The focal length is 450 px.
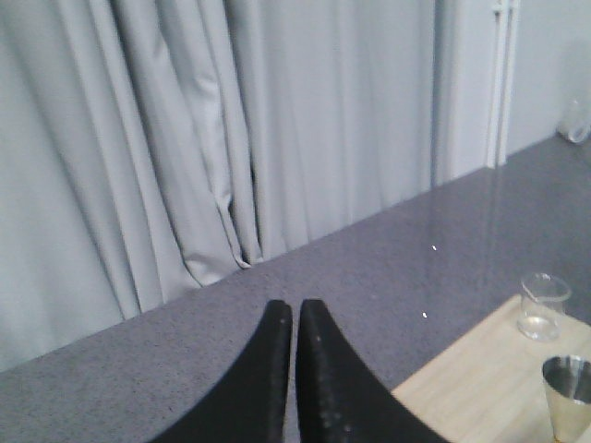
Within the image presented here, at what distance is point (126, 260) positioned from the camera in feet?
2.09

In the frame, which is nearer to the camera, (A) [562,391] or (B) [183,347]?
(A) [562,391]

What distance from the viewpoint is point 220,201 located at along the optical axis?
0.66 metres

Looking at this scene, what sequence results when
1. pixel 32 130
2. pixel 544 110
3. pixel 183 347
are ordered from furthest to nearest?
1. pixel 544 110
2. pixel 183 347
3. pixel 32 130

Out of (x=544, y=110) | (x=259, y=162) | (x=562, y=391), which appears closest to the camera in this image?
(x=562, y=391)

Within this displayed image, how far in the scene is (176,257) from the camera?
2.203ft

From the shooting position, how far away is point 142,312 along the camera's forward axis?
664mm

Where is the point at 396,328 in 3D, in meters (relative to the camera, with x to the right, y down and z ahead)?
(0.132, 0.164, 0.598)

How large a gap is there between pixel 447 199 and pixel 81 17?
752 millimetres

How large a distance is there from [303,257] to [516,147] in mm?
746

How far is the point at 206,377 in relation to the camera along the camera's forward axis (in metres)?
0.54

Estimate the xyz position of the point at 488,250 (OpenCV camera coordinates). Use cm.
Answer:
(32.4, 8.0, 77.0)

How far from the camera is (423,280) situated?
0.70 m

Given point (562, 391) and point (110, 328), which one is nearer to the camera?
point (562, 391)

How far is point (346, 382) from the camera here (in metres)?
0.08

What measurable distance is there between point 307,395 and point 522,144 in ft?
4.24

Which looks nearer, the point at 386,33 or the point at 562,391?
the point at 562,391

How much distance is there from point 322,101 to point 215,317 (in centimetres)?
39.4

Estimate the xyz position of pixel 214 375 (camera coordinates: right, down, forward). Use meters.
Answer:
(-0.096, 0.204, 0.542)

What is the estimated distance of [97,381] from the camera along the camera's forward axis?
21.29 inches

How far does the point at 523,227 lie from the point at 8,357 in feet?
2.73

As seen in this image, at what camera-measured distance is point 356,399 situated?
0.07m

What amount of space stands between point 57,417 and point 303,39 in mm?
608
